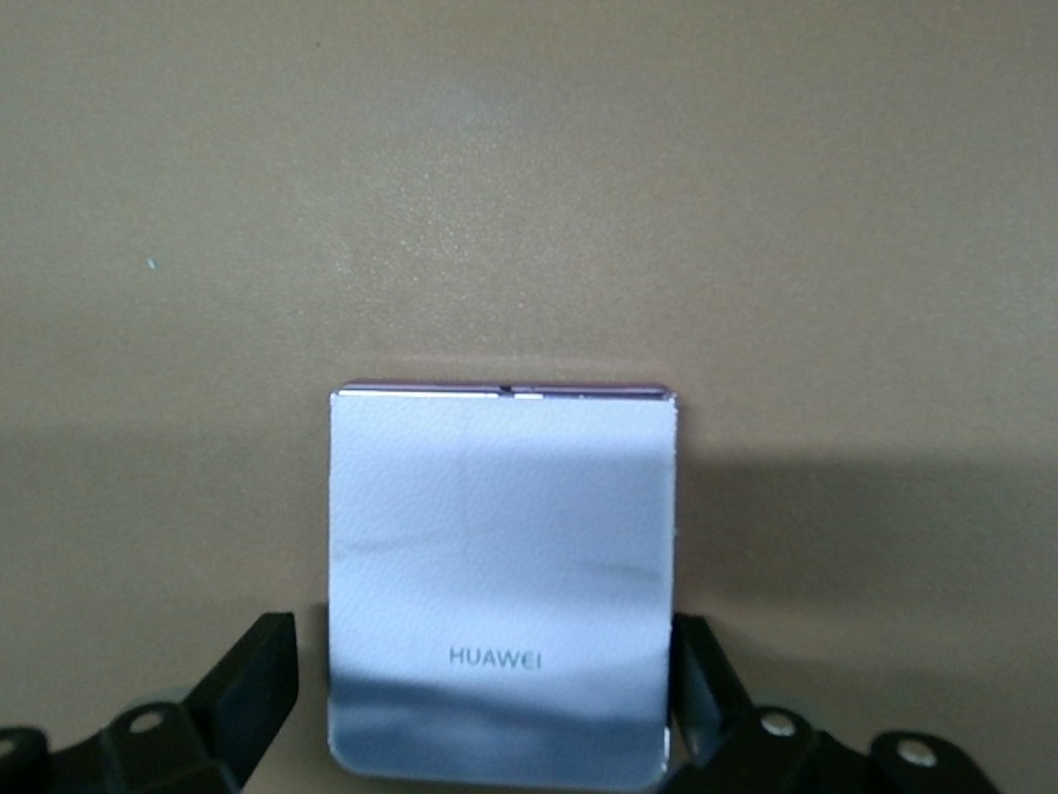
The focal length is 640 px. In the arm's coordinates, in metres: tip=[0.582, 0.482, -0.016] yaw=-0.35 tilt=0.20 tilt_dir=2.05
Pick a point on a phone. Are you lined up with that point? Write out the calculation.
Phone: pixel (503, 579)
Spot straight below the gripper: (491, 632)
Error right in the picture ≈ 0.009 m
Error up in the picture ≈ 0.022 m
Picture right, in the arm's axes = (cos(yaw), sin(yaw)) = (cos(-0.35), sin(-0.35)) = (0.939, -0.343)
Picture up, in the arm's axes = (-sin(yaw), cos(yaw)) = (0.343, 0.939)
Move = error right · picture right + error up · picture up = 0.009 · (0.939, -0.343) + 0.022 · (0.343, 0.939) = (0.016, 0.018) m
Goal = tip + move = (0.582, 0.482) + (0.016, 0.018) = (0.598, 0.500) m
Length of the move = √(0.016² + 0.018²) = 0.024 m
Lined up (within 0.02 m)? 0.024 ≥ 0.02, so no
